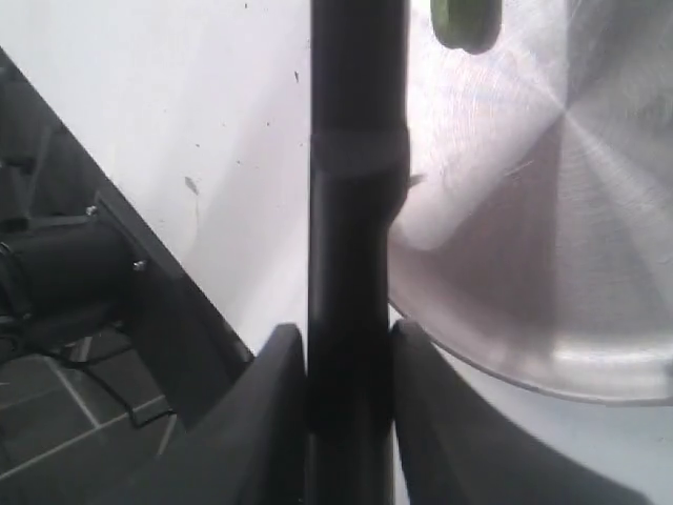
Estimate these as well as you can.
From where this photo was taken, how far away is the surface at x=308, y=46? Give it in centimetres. About 31.5 cm.
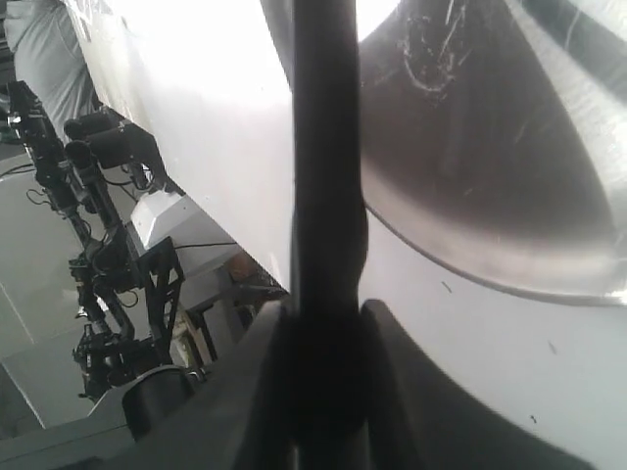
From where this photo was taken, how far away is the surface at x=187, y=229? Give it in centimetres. About 157.0 cm.
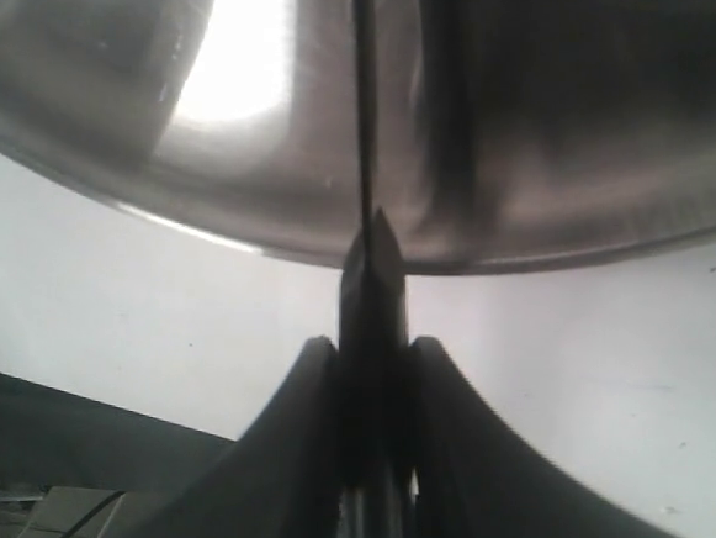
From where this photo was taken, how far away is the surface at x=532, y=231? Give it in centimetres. About 12.0 cm.
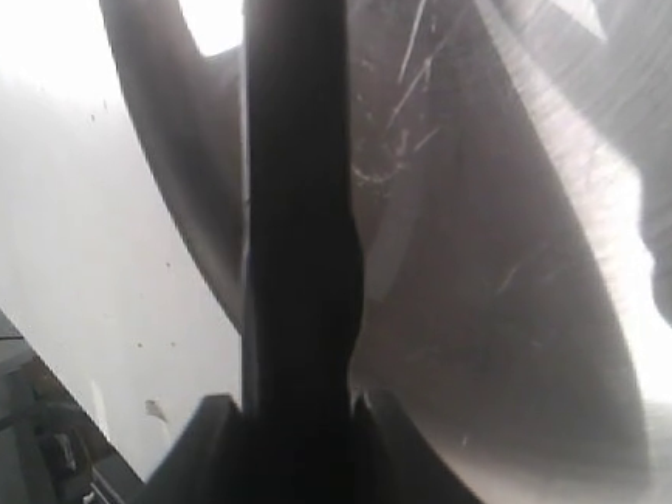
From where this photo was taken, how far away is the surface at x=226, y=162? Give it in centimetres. About 22.2 cm.
